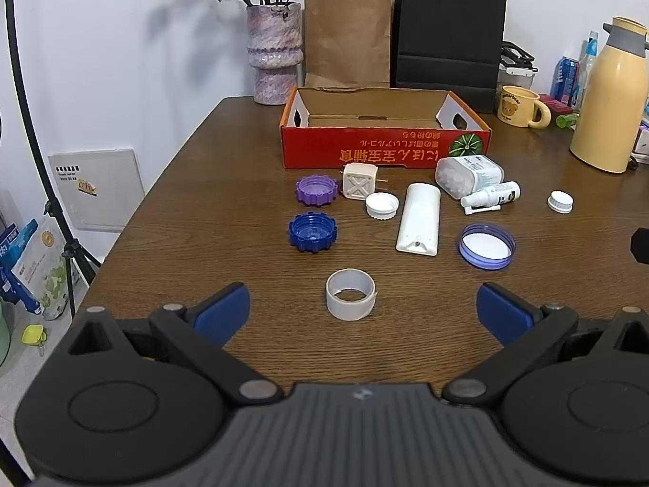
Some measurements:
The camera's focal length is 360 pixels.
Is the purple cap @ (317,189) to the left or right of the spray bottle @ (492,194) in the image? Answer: Left
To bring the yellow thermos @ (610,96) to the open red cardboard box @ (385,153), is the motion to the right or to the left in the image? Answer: Left
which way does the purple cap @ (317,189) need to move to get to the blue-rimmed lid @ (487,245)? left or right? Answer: Right
